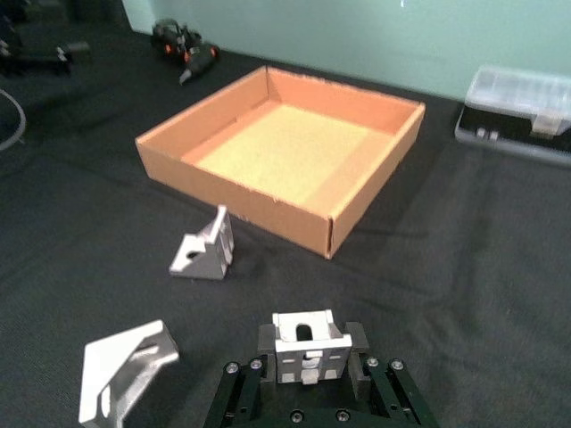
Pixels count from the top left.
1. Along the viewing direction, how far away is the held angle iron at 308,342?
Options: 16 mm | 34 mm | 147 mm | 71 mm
147 mm
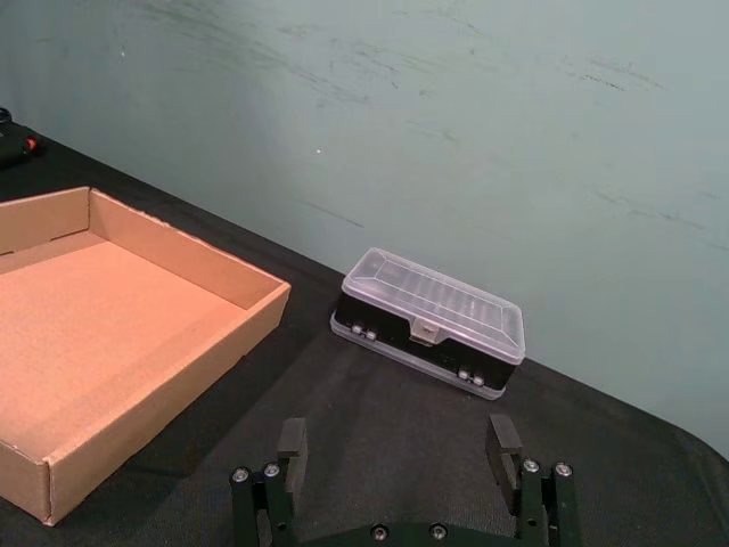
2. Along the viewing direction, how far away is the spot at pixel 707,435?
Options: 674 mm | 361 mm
674 mm
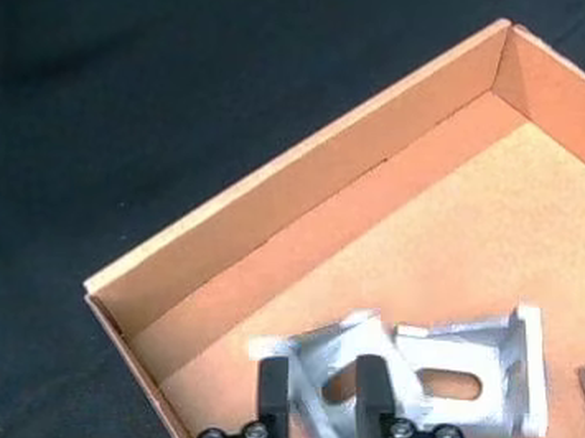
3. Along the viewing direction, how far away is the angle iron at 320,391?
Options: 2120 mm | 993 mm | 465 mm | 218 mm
218 mm
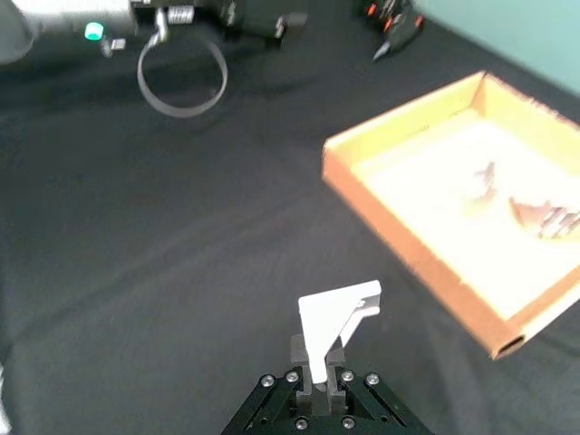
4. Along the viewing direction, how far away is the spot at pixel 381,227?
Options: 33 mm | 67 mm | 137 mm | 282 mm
282 mm
